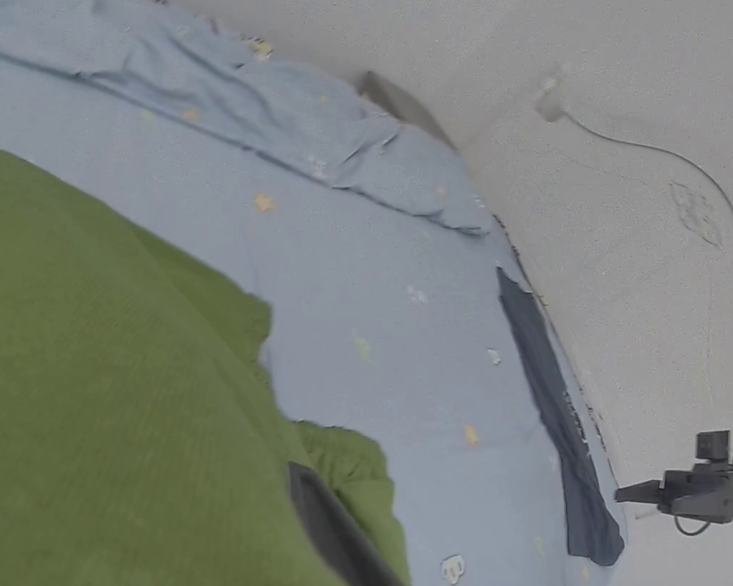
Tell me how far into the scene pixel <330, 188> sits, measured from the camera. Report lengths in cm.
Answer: 66.3 centimeters.
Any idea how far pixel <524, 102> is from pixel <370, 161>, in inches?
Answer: 40.0 inches.
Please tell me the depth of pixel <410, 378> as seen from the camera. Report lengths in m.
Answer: 0.523 meters.
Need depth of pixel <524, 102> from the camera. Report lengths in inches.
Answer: 53.8 inches.
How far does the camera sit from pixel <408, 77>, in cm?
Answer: 166.8 centimeters.
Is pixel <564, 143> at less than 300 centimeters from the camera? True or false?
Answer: True.
